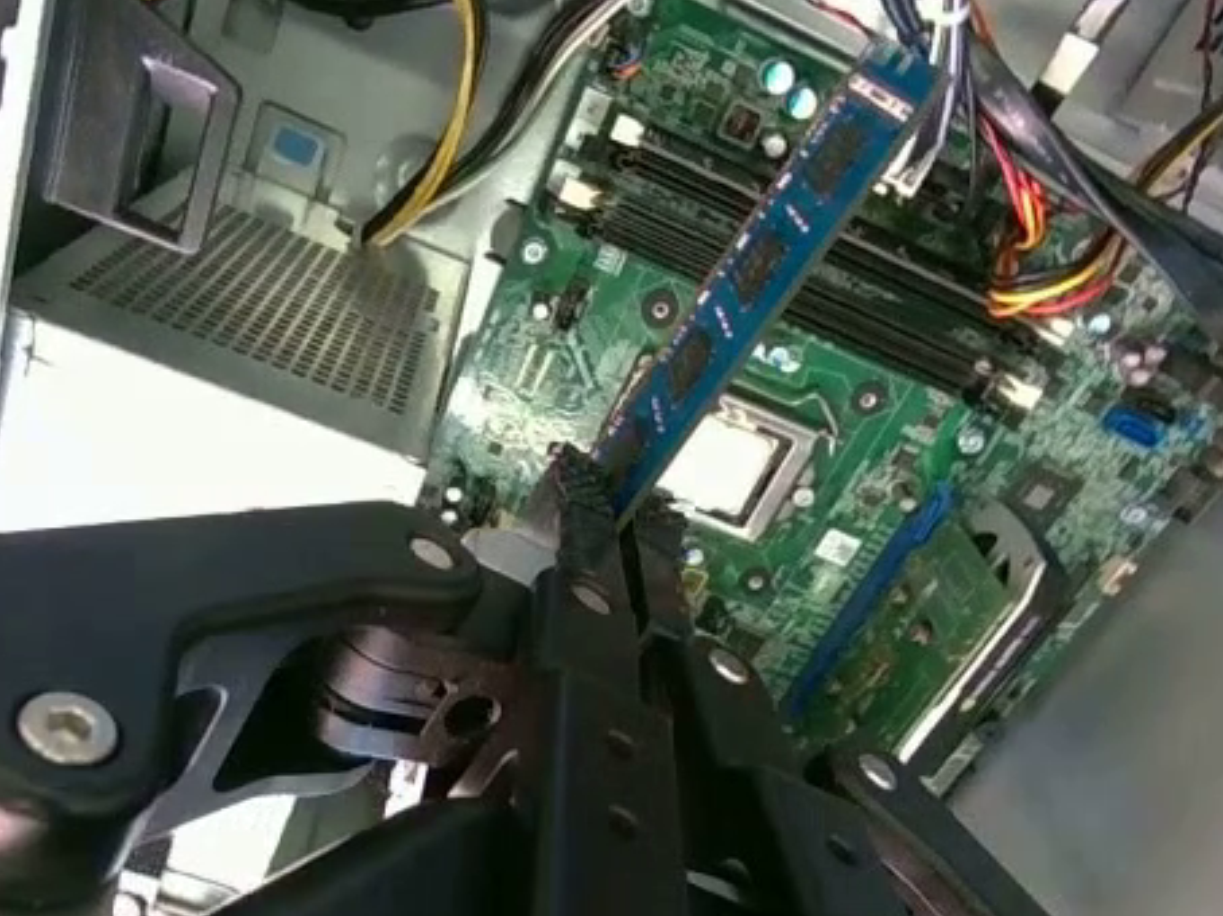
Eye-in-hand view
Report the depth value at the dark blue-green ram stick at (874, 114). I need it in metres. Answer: 0.136
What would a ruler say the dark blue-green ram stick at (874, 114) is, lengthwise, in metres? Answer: 0.067
